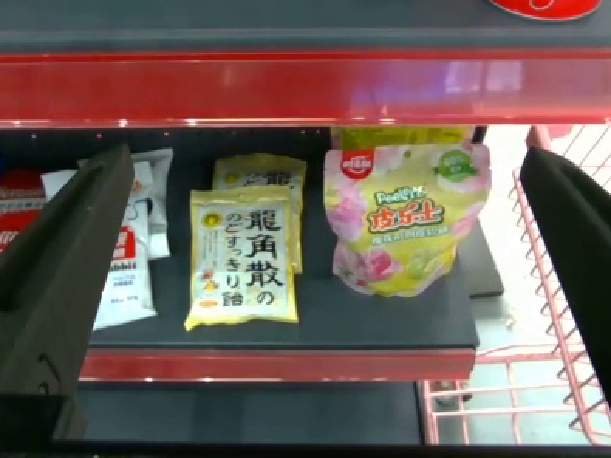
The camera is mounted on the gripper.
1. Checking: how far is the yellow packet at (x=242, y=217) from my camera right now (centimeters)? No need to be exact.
67 centimeters.
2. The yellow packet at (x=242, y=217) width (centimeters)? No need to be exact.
12 centimeters.
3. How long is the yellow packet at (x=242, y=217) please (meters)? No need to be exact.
0.18 meters.
